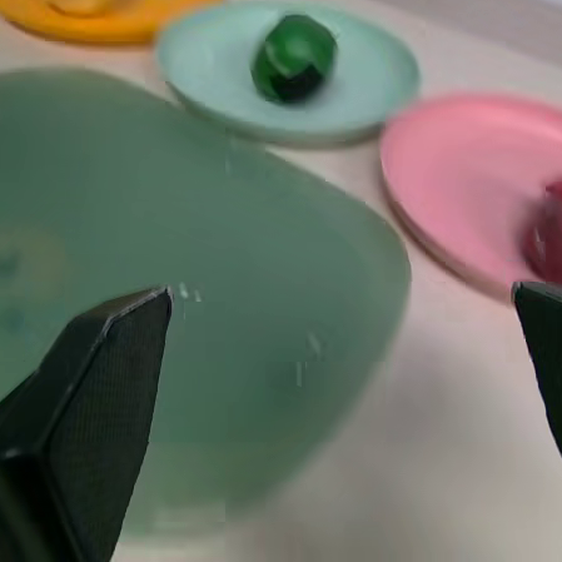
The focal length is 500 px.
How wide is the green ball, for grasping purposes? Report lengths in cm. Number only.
5.0
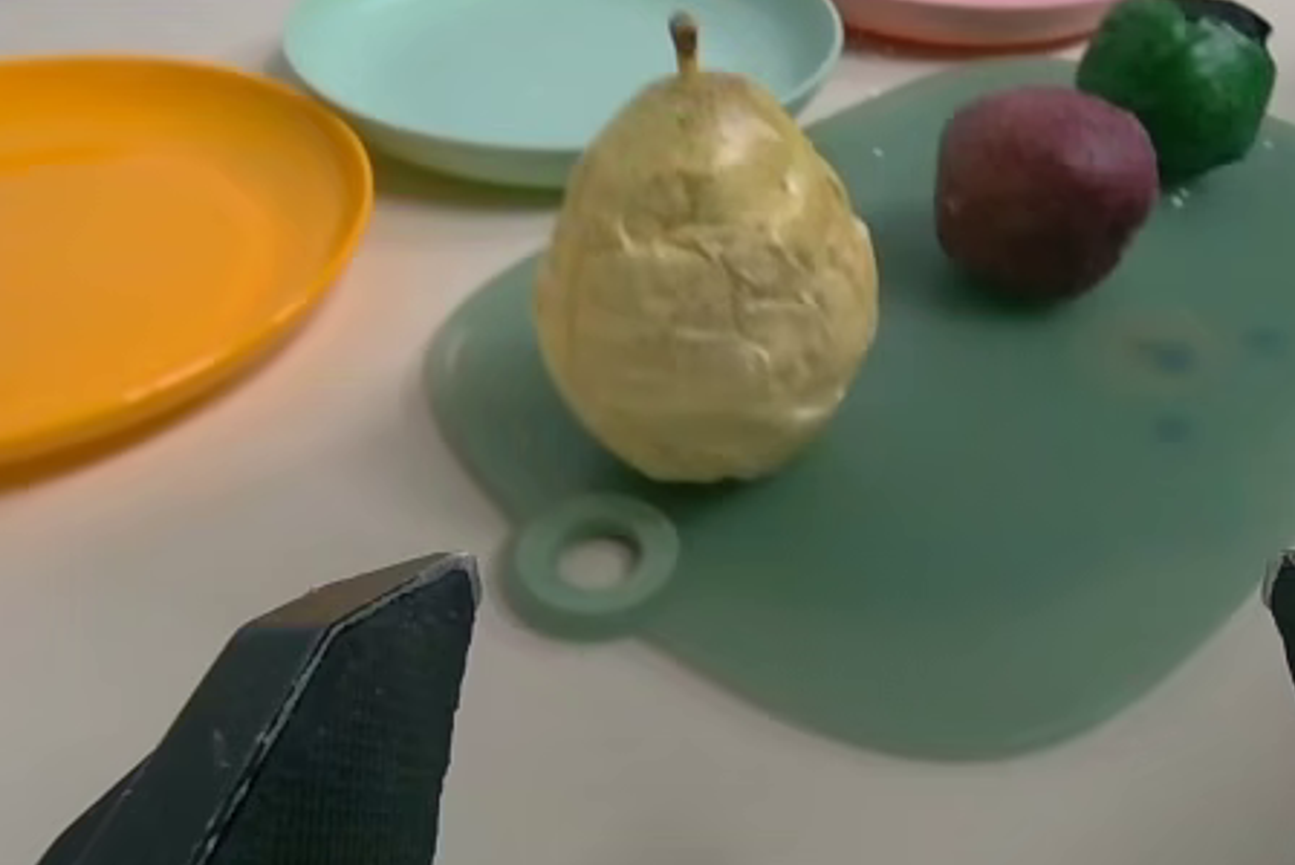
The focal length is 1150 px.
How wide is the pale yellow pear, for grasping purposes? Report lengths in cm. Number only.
6.7
